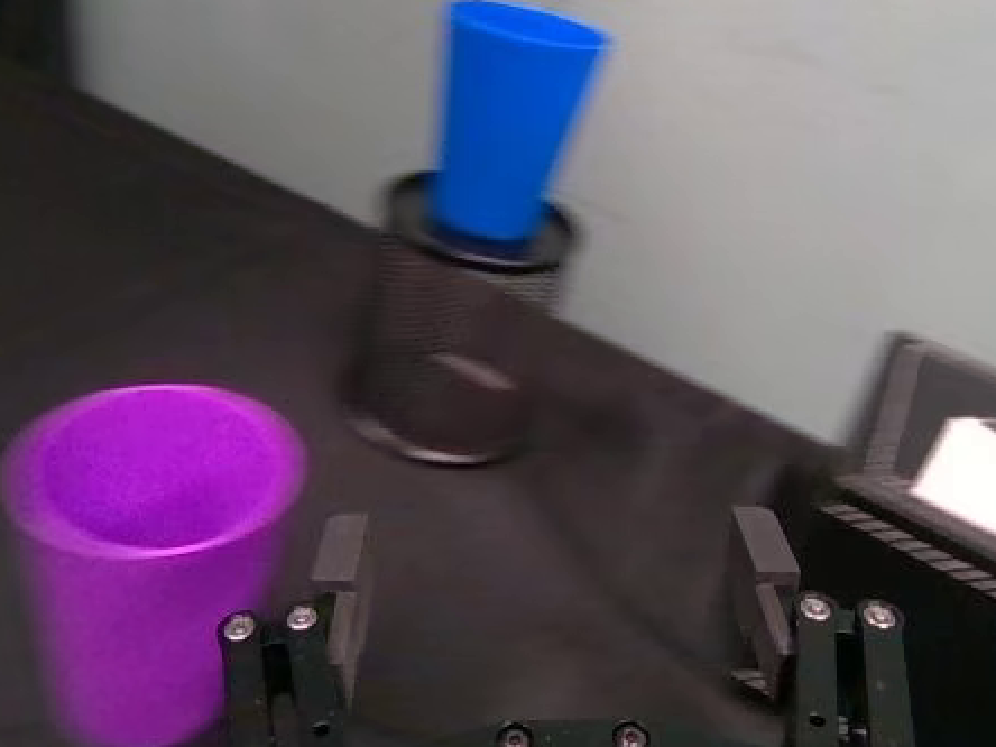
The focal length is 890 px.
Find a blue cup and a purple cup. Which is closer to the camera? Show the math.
Blue cup: pixel (510, 128), depth ≈ 32.2 cm
Purple cup: pixel (155, 552), depth ≈ 18.7 cm
Depths: 18.7 < 32.2
Closer to the camera: purple cup
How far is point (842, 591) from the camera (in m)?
0.264
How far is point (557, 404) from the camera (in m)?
0.423
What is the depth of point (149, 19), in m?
1.001
